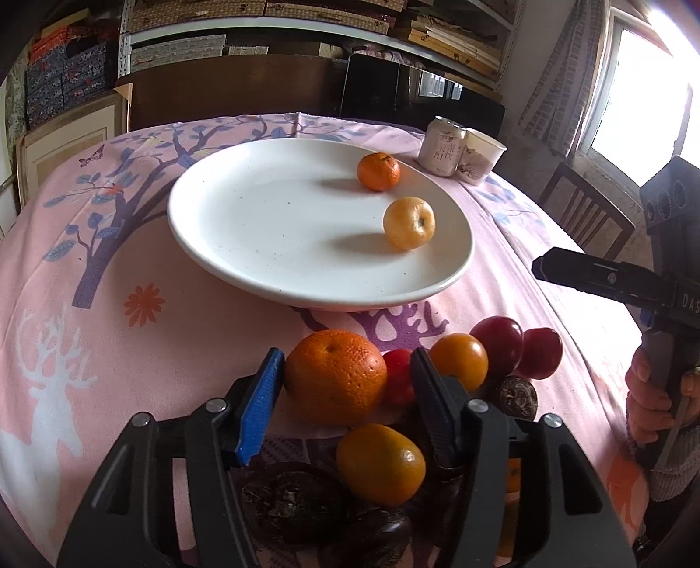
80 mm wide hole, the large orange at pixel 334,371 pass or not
Yes.
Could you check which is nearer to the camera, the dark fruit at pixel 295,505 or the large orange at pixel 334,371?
The dark fruit sits closer.
